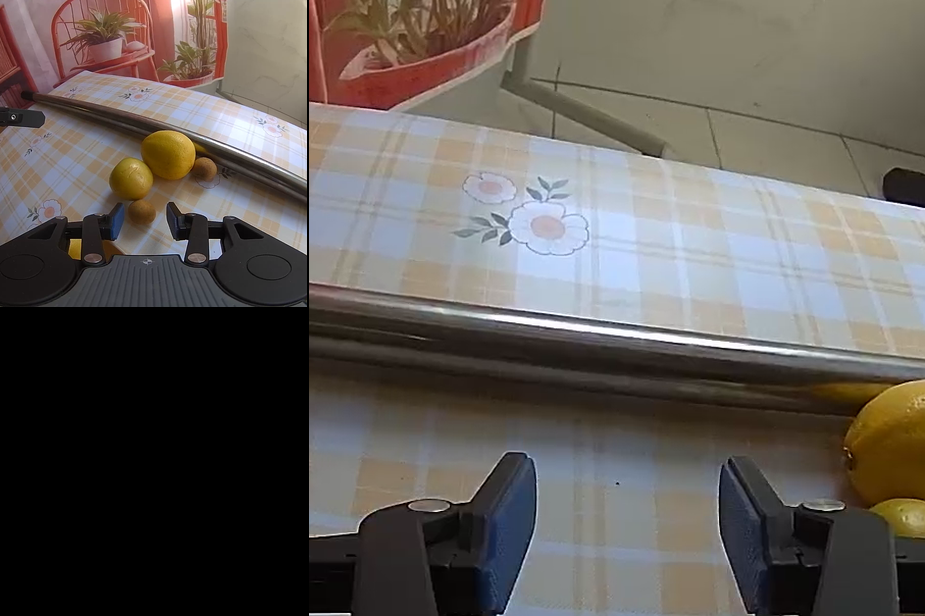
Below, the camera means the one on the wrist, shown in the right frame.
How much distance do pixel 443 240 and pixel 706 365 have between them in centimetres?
13.5

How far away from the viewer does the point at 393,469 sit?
251 millimetres

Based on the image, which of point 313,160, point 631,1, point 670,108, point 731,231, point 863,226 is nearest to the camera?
point 313,160

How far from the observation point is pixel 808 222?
41.6 cm

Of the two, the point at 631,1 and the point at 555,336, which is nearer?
the point at 555,336

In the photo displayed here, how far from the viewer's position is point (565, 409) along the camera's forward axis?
0.287 metres

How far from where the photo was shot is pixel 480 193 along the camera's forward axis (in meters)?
0.368

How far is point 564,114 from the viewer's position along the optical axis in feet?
4.123

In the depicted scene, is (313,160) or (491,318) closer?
(491,318)

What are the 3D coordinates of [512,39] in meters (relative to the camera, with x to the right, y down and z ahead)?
(-0.160, -0.408, 1.105)

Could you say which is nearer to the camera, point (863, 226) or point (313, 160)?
point (313, 160)

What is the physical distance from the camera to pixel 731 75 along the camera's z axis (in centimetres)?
139.7

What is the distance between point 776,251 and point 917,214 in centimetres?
13.6

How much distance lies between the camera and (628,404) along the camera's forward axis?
29.5 centimetres

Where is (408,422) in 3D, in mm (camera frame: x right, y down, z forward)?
(-75, 41, 266)

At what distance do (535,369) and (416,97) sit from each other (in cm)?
75.2

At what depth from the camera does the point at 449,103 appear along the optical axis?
104.8cm

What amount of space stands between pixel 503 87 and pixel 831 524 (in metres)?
1.225

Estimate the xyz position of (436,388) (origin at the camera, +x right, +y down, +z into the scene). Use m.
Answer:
(-0.067, 0.030, 0.280)

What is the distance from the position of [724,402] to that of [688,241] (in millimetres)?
110

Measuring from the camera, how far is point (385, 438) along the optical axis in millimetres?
259

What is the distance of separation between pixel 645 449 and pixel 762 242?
0.510 feet

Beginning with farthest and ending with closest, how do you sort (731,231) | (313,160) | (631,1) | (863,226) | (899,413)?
1. (631,1)
2. (863,226)
3. (731,231)
4. (313,160)
5. (899,413)
